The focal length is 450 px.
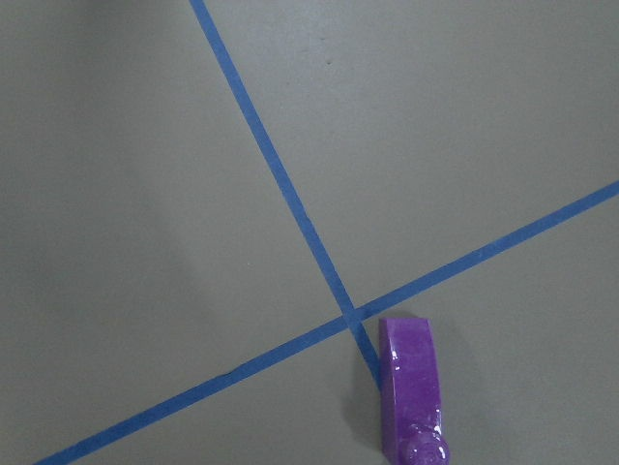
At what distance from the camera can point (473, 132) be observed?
352mm

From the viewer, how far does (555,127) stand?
0.36 metres

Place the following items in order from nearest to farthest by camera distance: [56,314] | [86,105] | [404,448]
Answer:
[404,448], [56,314], [86,105]

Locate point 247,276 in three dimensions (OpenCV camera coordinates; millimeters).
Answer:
(-45, 30, 326)

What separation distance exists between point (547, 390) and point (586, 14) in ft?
1.01

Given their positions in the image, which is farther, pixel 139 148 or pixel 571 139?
pixel 571 139

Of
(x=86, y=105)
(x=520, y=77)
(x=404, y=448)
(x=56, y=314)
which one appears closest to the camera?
(x=404, y=448)

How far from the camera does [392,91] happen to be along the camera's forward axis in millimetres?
353

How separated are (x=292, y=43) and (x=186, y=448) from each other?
30.8 cm

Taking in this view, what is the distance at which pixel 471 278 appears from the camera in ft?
1.10

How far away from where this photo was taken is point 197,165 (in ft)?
1.10

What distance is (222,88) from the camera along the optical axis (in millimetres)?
345

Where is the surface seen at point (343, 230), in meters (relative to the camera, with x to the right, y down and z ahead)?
(0.025, -0.004, 0.335)

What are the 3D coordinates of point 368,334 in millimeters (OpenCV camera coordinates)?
(43, 72, 325)

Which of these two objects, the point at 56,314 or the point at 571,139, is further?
the point at 571,139

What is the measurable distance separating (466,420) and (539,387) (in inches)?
2.35

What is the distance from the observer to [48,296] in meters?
0.32

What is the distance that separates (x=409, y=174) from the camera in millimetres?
344

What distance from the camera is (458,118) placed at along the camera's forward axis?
0.35 metres

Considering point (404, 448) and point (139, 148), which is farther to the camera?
point (139, 148)

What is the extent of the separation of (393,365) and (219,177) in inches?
7.13

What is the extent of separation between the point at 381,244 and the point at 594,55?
0.788ft

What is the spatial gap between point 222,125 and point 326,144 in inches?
3.14
